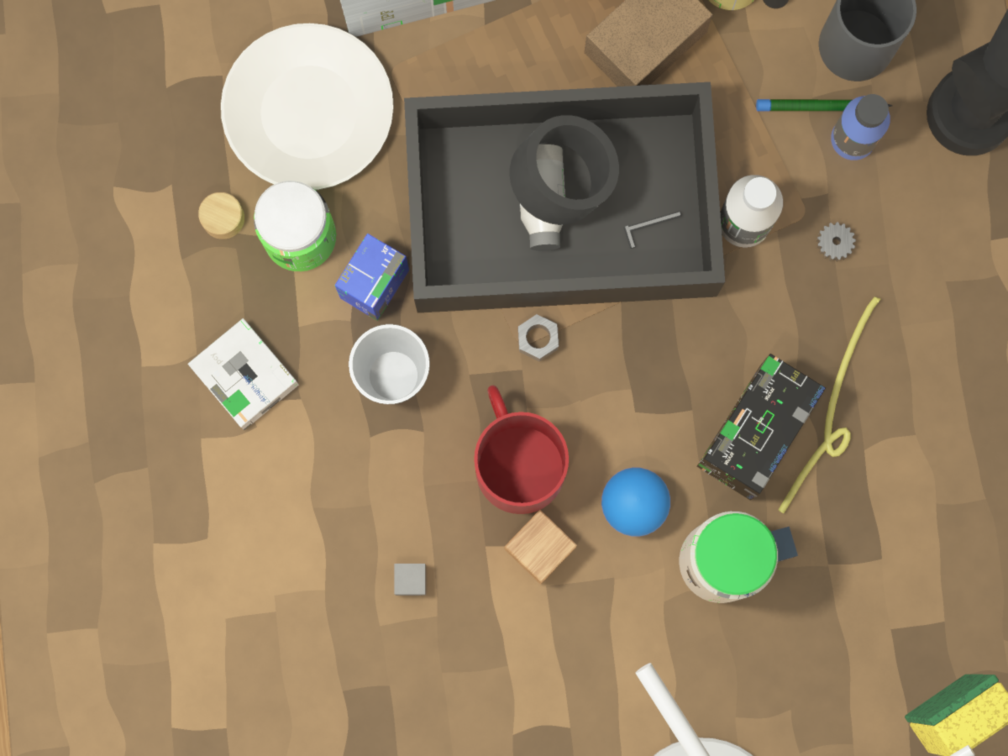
(1) Estimate the distance from the camera to point x=286, y=119.
Solution: about 1.97 m
(2) Tell me the distance from the camera to the plate at pixel x=307, y=106.
Solution: about 1.98 m
(3) Find the distance between the block at pixel x=410, y=579 and the camera.
Solution: about 1.88 m
